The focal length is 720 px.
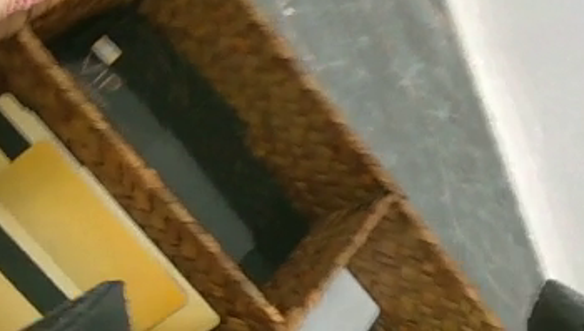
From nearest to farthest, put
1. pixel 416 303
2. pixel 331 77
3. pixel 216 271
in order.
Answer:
pixel 216 271, pixel 416 303, pixel 331 77

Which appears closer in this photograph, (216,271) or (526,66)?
(216,271)

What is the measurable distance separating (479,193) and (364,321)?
0.155m

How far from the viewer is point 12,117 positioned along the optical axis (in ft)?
0.925

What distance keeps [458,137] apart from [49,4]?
0.311m

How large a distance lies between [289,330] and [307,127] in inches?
4.15

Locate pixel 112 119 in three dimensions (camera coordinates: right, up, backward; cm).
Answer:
(-8.0, 2.0, -33.0)

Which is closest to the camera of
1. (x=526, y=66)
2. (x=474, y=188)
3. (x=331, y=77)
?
(x=331, y=77)

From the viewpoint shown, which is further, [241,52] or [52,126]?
[241,52]

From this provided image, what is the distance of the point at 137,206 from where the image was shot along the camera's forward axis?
0.929 ft

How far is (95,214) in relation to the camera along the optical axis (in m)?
0.288

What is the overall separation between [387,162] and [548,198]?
15.0 centimetres

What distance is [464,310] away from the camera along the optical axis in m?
0.355

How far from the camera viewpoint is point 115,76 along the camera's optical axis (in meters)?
0.339

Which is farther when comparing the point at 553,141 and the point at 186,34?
the point at 553,141

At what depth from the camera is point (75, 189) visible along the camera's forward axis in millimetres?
286

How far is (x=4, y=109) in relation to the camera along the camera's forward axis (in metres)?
0.281

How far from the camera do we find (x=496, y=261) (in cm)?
48.3

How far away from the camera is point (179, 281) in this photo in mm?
296

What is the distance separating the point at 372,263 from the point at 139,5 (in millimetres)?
174

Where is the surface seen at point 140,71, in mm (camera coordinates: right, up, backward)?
(-70, 44, -348)

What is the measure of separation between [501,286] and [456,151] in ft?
0.319

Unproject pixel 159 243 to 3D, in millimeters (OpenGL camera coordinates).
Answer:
(-53, -31, -291)
